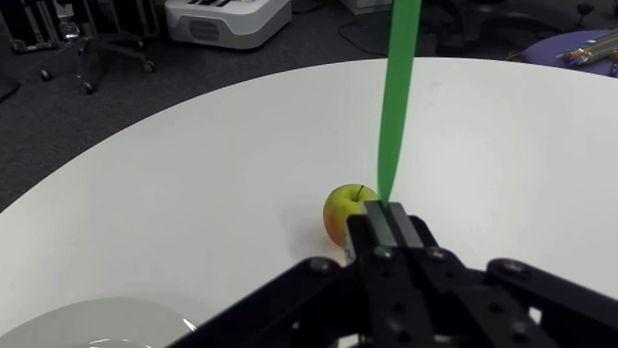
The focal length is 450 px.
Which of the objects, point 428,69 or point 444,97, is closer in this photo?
point 444,97

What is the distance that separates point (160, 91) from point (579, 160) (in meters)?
2.129

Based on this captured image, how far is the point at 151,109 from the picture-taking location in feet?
7.295

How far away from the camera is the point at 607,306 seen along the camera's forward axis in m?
0.103

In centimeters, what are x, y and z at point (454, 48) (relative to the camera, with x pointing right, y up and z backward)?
(75.0, 64.9, -235.6)

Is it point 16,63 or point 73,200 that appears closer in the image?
point 73,200

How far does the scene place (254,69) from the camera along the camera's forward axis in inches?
99.58

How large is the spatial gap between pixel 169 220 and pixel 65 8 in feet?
8.585

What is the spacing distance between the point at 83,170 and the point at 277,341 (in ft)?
2.084

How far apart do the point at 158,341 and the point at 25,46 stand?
3084 millimetres

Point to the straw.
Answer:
(401, 59)

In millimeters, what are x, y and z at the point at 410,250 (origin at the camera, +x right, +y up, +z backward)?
(30, -22, -133)

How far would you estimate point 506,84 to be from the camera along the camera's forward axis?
79.3 cm

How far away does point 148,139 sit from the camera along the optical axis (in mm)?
701

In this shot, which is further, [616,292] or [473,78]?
[473,78]

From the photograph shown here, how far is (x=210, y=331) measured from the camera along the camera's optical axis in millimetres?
93

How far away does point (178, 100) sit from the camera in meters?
2.274

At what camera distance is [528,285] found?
11.2cm
